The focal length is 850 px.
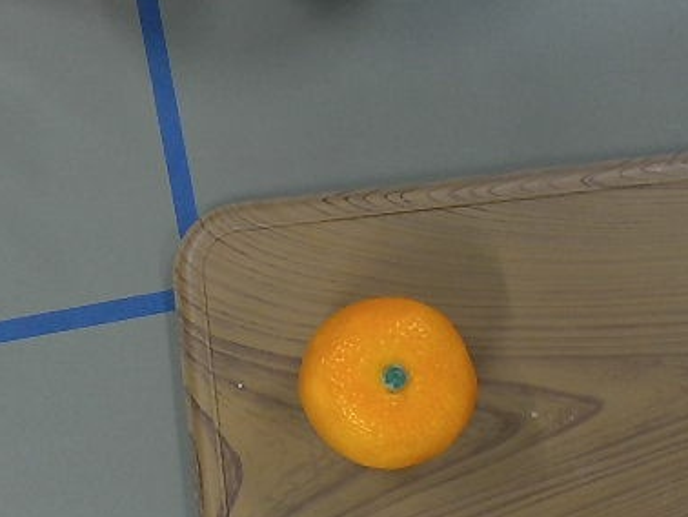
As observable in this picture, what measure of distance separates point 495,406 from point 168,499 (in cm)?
15.4

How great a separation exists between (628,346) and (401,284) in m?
0.104

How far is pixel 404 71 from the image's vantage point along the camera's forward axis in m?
0.411

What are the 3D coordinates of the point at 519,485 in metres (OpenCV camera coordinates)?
(0.077, 0.100, 0.376)

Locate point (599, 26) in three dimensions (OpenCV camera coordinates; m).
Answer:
(0.118, -0.108, 0.419)

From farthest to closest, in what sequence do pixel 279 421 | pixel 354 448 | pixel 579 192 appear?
pixel 579 192 > pixel 279 421 > pixel 354 448

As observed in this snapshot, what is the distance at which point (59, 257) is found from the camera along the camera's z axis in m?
0.388

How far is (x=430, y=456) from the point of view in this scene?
334 mm

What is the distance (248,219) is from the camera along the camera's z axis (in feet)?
1.268

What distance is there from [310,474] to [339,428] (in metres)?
0.052

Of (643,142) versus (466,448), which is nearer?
(466,448)

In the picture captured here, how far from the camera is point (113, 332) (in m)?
0.385

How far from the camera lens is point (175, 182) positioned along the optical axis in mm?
397

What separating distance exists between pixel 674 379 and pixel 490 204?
0.367ft

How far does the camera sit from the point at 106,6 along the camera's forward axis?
1.338ft

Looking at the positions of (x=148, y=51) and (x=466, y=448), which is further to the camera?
(x=148, y=51)

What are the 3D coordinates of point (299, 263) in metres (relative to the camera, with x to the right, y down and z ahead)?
(-0.020, 0.002, 0.385)

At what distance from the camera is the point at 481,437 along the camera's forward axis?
1.241 ft

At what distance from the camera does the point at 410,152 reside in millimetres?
405

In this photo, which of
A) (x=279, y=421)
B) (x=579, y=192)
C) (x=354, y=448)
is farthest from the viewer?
(x=579, y=192)

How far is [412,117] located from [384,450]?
0.162 metres

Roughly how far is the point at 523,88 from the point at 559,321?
111mm
